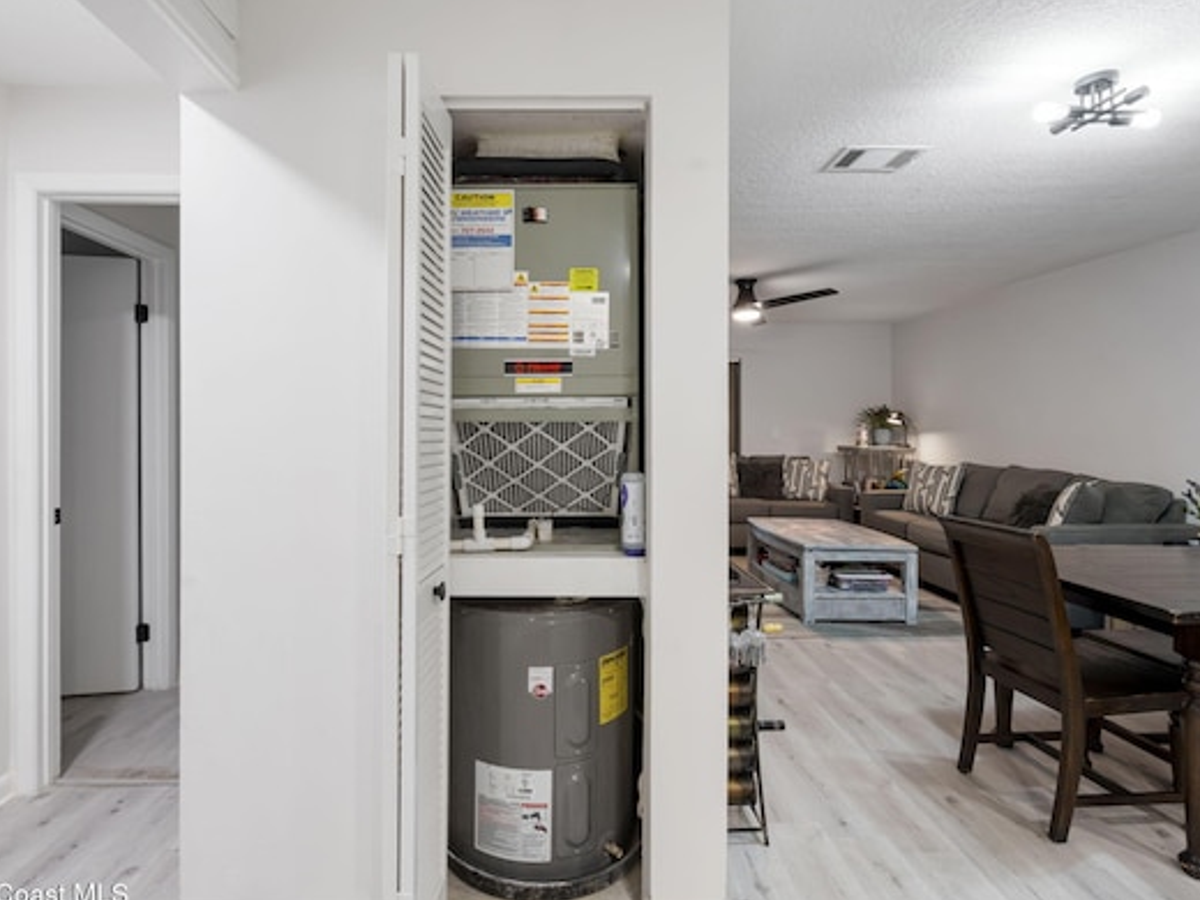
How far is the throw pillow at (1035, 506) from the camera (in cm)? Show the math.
Edge pixels: (1044, 484), (1024, 528)
Real size: about 33.2 cm
Size in the image = sqrt((1044 - 1024)^2 + (528 - 484)^2) = 48 px
Focal length: about 710 px
Depth = focal length * real size / size in the image = 710 * 33.2 / 48 = 491.1 cm
